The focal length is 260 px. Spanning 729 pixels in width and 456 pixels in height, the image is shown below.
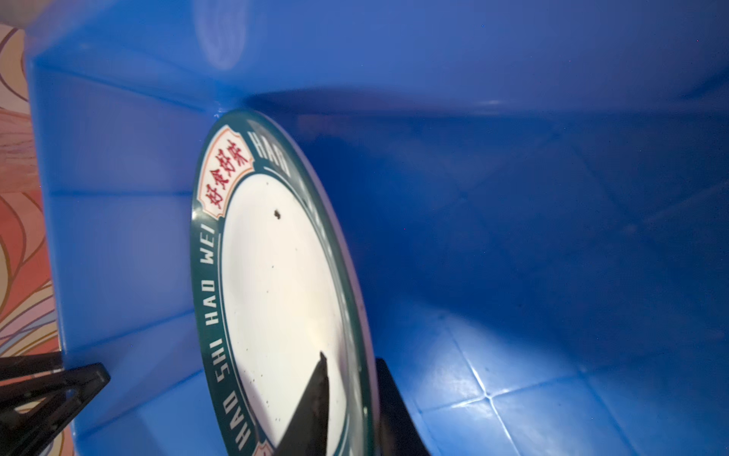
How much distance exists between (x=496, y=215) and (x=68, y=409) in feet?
0.871

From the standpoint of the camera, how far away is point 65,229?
0.477 feet

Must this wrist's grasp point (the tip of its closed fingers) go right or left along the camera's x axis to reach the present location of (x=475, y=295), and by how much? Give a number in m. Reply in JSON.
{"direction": "right", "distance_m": 0.053}

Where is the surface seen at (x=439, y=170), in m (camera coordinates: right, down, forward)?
(0.038, -0.022, 0.108)

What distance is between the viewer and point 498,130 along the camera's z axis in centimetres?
9.5

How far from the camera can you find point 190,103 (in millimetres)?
170

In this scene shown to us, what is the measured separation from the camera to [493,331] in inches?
4.09

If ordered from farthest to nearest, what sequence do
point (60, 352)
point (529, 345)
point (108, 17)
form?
point (60, 352), point (529, 345), point (108, 17)

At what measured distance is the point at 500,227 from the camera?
99 millimetres

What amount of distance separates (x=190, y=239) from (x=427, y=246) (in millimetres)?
177

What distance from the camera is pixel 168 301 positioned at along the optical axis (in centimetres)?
19.5

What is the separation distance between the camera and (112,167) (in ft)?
0.510

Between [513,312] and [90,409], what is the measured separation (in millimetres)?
261

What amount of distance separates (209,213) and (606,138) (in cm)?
20.6

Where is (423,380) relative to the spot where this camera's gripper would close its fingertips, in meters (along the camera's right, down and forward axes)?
(0.036, 0.019, 0.028)

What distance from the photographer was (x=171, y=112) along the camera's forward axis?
17.1cm

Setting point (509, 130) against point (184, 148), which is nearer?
point (509, 130)

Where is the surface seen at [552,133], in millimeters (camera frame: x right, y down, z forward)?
(69, -30, 87)

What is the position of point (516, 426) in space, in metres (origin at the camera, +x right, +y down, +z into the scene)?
(0.067, 0.076, 0.103)

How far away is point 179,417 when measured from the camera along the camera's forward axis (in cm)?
19.6

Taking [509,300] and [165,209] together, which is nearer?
[509,300]

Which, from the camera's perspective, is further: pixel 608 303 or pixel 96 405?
pixel 96 405

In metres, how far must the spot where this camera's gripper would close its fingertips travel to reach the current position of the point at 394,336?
0.041

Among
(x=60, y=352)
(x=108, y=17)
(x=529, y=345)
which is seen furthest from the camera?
(x=60, y=352)

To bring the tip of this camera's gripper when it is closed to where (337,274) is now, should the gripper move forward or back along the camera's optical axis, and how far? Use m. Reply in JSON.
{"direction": "back", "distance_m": 0.024}

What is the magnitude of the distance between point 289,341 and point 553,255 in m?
0.127

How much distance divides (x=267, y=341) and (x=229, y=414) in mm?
66
